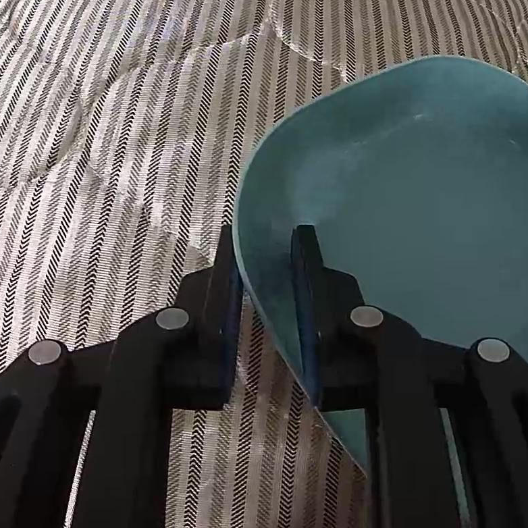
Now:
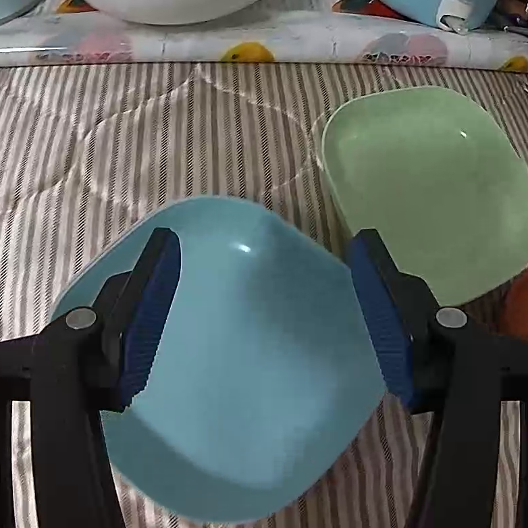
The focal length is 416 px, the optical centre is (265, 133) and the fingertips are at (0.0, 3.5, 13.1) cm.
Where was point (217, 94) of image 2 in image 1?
out of view
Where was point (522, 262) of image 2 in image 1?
out of view
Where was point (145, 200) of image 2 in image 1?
[362, 67]
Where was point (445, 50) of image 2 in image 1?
out of view
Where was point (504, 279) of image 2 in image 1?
out of view
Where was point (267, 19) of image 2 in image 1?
out of view
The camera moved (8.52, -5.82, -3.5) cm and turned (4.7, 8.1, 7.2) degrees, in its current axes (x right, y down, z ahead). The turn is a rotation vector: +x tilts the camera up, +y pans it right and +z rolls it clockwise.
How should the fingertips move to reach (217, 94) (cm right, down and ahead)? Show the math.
Same point in image 1: out of view, so can't triangulate
Depth by eye ≈ 28.6 cm
Right of the camera = (x − centre x) × depth / focal length = (217 − 265) × 28.6 / 416 = -3.3 cm
Down from the camera = (y − centre y) × depth / focal length = (94 − 133) × 28.6 / 416 = -2.7 cm
From the fingertips = (right, down, depth) − fingertips = (-3.3, -2.7, 28.6) − (0.0, 3.5, 13.1) = (-3.3, -6.2, 15.5) cm
Between the fingers? no
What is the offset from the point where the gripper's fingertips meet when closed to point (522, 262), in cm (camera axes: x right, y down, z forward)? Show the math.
Same point in image 1: out of view, so can't triangulate
Depth by eye ≈ 20.7 cm
Right of the camera ≈ 15.5 cm
Down from the camera ≈ 7.8 cm
From the fingertips = (right, down, depth) − fingertips = (15.5, 7.8, 20.7) − (0.0, 3.5, 13.1) = (15.5, 4.3, 7.6) cm
Between the fingers? no
